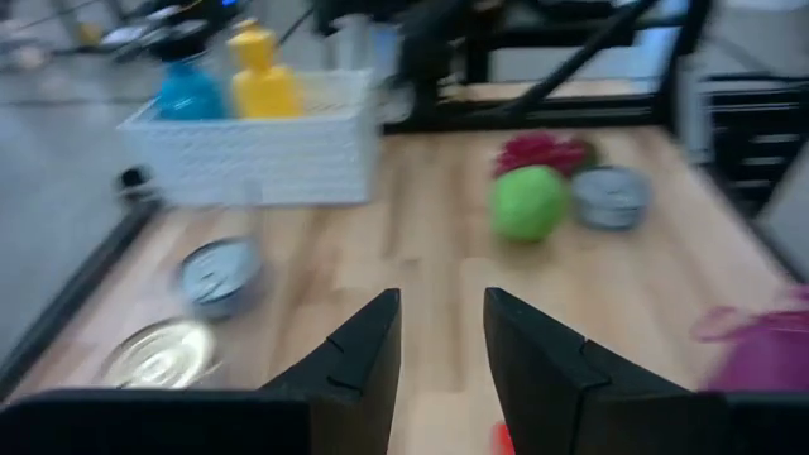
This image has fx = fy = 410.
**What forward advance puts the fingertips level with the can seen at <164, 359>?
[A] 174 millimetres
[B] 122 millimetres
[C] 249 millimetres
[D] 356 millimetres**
A

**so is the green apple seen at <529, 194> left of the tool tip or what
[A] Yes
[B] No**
B

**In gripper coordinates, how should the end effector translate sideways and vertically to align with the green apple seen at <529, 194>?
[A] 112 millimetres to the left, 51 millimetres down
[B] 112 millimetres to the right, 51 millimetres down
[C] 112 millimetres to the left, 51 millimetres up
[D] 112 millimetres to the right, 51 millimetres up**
B

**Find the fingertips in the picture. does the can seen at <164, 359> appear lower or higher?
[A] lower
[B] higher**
A

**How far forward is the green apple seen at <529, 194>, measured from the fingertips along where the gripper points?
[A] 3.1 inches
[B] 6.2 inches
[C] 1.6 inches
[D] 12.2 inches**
D

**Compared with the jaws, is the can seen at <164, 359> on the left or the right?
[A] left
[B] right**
A

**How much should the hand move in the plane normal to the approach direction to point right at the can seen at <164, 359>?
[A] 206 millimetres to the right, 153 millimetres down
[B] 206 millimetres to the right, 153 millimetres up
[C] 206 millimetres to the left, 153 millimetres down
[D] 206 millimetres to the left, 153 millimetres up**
C

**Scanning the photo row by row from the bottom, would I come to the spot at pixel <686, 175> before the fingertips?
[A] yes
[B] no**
B

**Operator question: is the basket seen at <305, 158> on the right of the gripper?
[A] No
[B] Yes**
A

